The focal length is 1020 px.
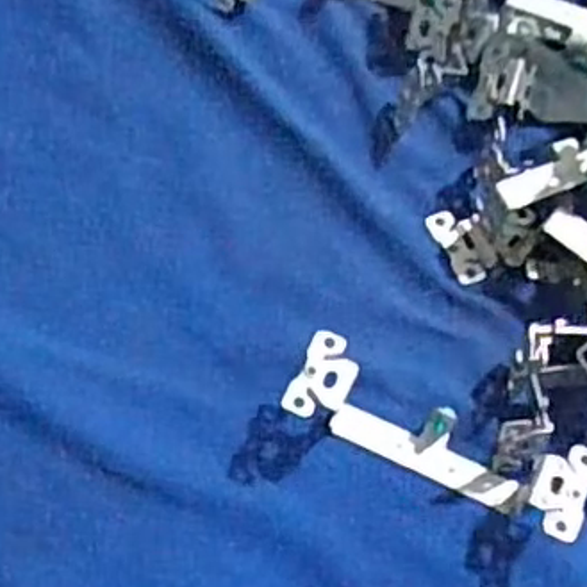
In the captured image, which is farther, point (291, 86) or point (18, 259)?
point (291, 86)

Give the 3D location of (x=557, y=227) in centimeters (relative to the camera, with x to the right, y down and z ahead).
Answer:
(9.8, -2.4, 39.0)

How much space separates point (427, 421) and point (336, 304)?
58 millimetres

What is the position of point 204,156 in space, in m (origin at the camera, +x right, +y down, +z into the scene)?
(-0.037, -0.056, 0.424)

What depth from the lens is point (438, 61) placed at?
1.462 ft

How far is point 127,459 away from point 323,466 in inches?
2.80

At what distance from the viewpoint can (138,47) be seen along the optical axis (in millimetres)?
448

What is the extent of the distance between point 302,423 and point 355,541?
47mm

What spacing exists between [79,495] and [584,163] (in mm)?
226

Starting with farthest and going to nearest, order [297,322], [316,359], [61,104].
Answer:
[61,104]
[297,322]
[316,359]

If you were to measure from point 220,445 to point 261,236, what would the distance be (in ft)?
0.291

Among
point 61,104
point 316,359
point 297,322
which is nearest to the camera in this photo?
point 316,359

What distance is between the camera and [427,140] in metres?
0.436

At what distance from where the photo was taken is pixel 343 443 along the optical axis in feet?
1.225

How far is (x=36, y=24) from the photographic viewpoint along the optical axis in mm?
453

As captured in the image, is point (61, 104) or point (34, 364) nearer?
point (34, 364)

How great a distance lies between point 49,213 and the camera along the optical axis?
16.08 inches

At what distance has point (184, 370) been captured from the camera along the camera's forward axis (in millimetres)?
380

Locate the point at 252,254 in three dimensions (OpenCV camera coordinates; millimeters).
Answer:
(-16, -15, 404)

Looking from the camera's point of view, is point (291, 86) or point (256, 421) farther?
point (291, 86)

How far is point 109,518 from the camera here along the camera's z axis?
0.352 meters

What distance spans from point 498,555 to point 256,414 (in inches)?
3.93

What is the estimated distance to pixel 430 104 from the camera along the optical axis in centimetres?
44.0
